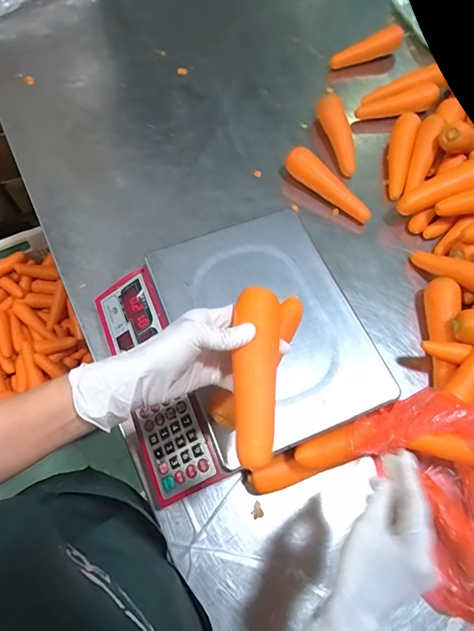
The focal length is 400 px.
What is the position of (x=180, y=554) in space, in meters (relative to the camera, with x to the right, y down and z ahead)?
(-0.067, 0.285, 0.475)

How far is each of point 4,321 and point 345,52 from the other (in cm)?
115.1

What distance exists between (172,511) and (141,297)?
0.279 m

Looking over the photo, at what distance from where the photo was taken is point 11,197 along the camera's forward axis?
134.1 centimetres

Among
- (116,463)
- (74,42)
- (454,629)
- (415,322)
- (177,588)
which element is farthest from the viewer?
(116,463)

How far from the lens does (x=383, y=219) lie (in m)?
0.698

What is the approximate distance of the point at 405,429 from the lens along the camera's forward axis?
450mm

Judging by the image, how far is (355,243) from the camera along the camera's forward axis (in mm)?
676

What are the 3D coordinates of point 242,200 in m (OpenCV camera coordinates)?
(0.009, -0.203, 0.705)

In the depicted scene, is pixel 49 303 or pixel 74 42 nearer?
pixel 74 42

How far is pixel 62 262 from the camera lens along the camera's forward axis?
2.144 feet

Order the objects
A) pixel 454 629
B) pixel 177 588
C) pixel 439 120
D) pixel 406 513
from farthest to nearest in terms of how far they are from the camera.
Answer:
pixel 439 120 > pixel 454 629 > pixel 177 588 > pixel 406 513

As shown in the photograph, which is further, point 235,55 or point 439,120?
point 235,55

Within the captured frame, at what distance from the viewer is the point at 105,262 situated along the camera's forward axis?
0.661 m

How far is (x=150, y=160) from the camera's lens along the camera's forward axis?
0.728 meters

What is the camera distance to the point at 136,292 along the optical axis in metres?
0.553

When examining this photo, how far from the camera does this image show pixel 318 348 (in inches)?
18.87

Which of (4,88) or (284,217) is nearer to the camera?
(284,217)

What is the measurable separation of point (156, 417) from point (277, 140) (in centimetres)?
57.8

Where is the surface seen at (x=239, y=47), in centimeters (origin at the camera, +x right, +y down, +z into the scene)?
(0.7, -58.8, 87.3)

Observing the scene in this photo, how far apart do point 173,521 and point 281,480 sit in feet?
0.467

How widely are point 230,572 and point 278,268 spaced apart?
14.85 inches

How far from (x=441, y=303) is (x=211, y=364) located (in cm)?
39.5
